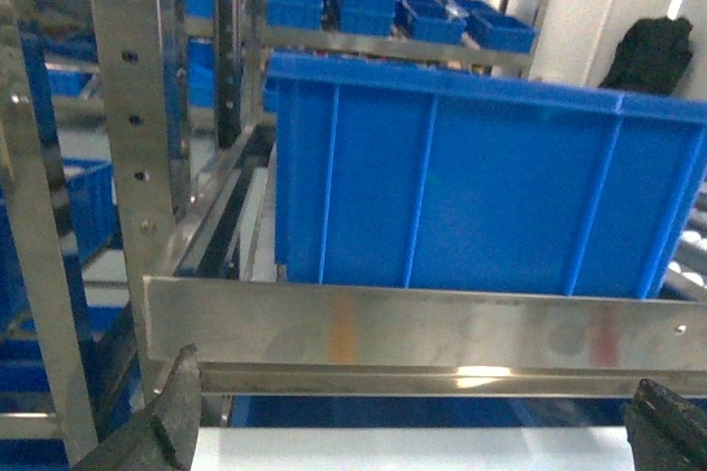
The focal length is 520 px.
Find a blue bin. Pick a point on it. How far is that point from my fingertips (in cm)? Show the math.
Where the fingertips would meet: pixel (407, 405), depth ~ 10.0 cm
Blue bin: pixel (422, 177), depth ~ 37.2 cm
Forward = object depth - fingertip depth = 37.2 - 10.0 = 27.2 cm
Right of the fingertips ~ 3.4 cm
Down from the fingertips ~ -10.2 cm
Straight-line distance = sqrt(forward**2 + right**2 + down**2) = sqrt(27.2**2 + 3.4**2 + (-10.2)**2) = 29.2 cm
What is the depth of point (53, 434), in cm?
57.2
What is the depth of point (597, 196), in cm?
39.3
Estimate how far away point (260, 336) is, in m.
0.405
